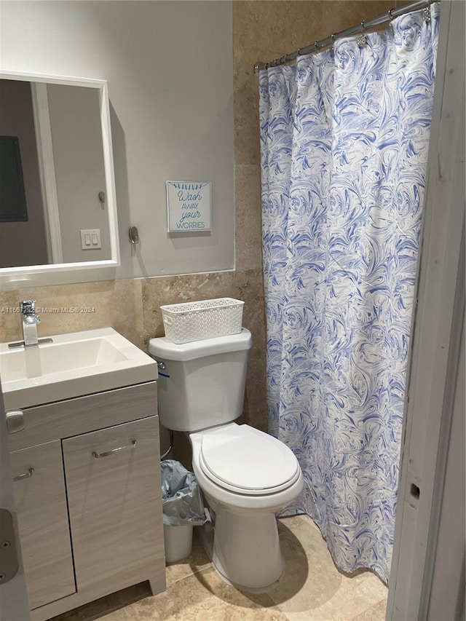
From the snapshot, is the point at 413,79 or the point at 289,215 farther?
the point at 289,215

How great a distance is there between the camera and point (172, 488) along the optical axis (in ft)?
6.60

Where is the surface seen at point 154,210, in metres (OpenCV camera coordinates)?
(-0.33, -0.42, 2.03)

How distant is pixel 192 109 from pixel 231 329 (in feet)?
3.11

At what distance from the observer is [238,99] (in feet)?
7.02

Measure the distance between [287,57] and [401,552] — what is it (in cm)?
187

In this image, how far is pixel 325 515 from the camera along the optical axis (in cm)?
212

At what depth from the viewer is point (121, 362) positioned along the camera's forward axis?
1.60 meters

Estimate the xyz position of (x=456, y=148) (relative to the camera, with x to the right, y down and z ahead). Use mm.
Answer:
(277, -201, 598)

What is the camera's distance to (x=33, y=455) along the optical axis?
148 cm

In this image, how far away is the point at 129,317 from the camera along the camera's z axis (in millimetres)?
2047

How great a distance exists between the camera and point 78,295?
75.5 inches

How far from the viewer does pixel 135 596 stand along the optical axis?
1830 mm

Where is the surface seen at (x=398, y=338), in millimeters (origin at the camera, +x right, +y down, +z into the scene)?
(560, 94, 1628)

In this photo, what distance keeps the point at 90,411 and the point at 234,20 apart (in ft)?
5.59

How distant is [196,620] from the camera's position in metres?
1.72

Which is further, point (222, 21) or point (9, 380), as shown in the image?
point (222, 21)

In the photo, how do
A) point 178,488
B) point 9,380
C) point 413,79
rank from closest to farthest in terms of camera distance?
point 413,79
point 9,380
point 178,488

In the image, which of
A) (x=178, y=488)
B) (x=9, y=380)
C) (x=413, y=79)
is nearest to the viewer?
(x=413, y=79)

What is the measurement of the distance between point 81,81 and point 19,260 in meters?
0.69

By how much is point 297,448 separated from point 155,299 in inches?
37.8

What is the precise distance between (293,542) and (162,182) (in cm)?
165

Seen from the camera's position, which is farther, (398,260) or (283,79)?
(283,79)
